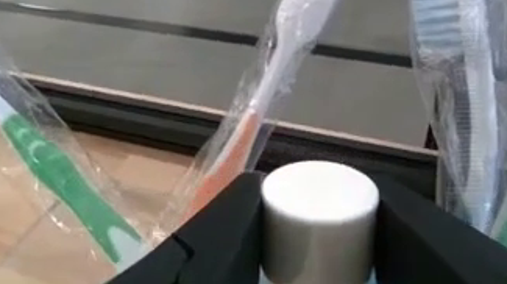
Measured from the fingertips, the silver-capped blue bottle at (312, 255) is 2.3 cm away.
